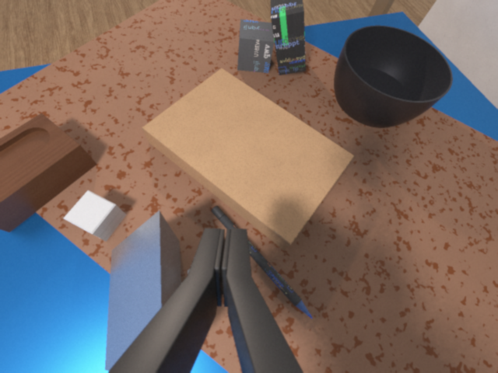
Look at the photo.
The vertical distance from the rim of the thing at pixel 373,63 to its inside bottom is 6 cm.
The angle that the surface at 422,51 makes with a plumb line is 2 deg.
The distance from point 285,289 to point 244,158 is 14 cm.
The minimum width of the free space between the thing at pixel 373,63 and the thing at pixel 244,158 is 7 cm.
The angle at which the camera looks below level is 64 deg.
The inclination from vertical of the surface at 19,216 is 0 deg.
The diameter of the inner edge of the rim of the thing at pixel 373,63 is 14 cm.
